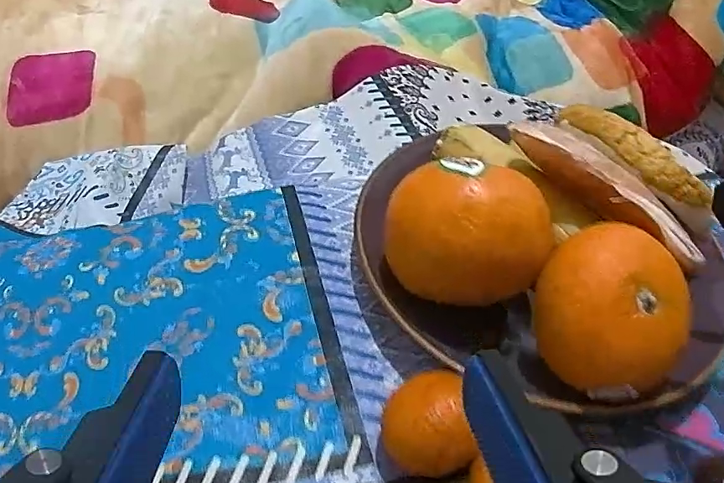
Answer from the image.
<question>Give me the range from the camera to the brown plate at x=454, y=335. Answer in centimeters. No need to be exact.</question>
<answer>Somewhere near 19 centimeters.</answer>
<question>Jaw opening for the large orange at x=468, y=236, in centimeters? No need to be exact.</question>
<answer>My estimate is 6 centimeters.</answer>
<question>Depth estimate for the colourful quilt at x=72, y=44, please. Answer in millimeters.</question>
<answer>Looks like 452 millimeters.</answer>
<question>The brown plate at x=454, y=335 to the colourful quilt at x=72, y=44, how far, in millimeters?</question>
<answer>Roughly 459 millimeters.</answer>
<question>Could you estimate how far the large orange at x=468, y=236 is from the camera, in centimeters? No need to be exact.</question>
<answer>That's 17 centimeters.</answer>
